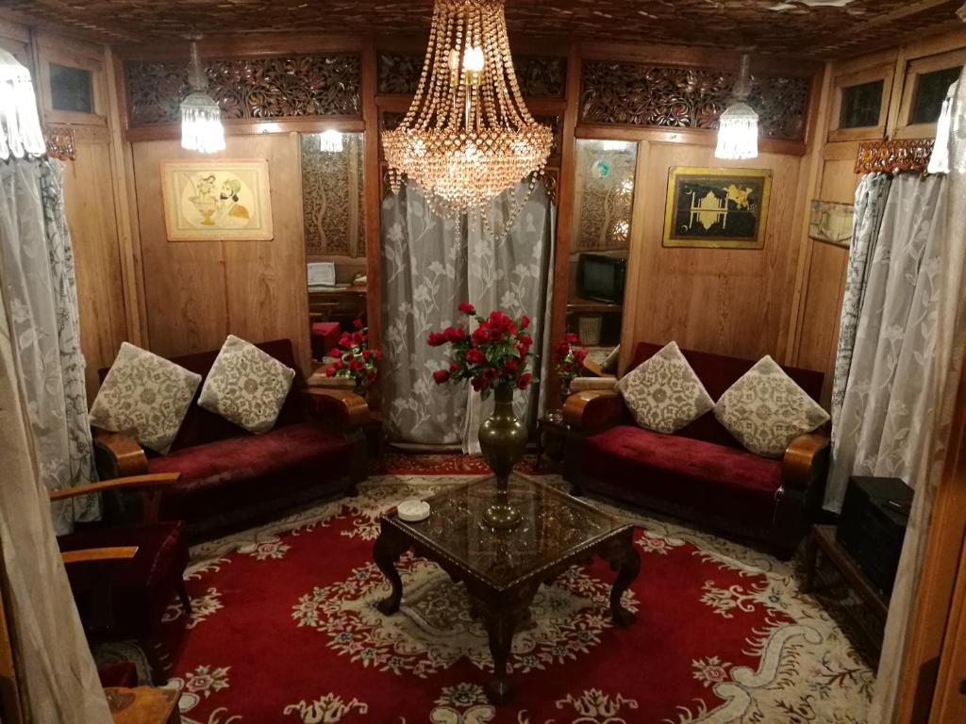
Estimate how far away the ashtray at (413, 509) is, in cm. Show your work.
Edge pixels: (396, 510), (430, 510)
True size ≈ 14.6 cm
Size in pixels = 430 - 396 = 34 px
Focal length ≈ 690 px
Depth = focal length × true size / size in pixels = 690 × 14.6 / 34 = 296.3 cm
